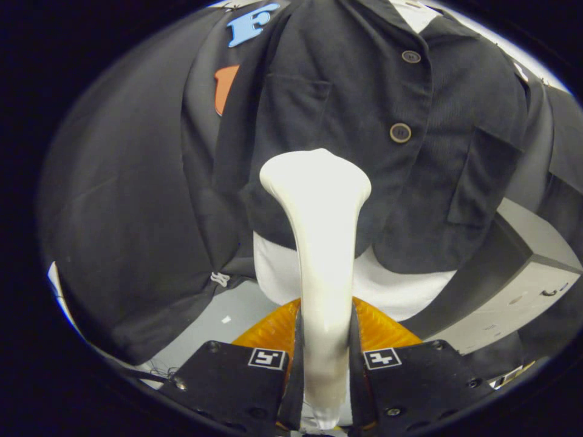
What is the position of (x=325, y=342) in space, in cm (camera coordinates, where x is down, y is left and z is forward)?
(8.1, -1.5, 9.0)

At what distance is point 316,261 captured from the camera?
0.115m

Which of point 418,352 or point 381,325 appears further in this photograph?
point 381,325

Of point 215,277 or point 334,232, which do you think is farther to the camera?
point 215,277

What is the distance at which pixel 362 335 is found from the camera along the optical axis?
7.9 cm

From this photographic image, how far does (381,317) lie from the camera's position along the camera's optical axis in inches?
3.66

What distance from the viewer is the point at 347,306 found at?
0.103 meters

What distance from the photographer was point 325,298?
0.104 m

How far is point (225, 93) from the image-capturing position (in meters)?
0.524

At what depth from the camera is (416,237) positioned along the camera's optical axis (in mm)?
178

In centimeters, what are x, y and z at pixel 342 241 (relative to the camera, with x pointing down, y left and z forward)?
(1.7, -3.2, 11.9)

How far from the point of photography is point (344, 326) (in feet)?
0.307

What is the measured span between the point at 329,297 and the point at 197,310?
2.200ft

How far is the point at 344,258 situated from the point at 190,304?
2.235 feet

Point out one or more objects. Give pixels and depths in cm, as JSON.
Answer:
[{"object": "small white scrap", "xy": [220, 279], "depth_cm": 68.7}, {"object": "small square white marker", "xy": [267, 358], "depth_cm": 5.8}]

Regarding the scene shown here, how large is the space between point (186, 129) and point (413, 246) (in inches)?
32.18

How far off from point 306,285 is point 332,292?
17mm
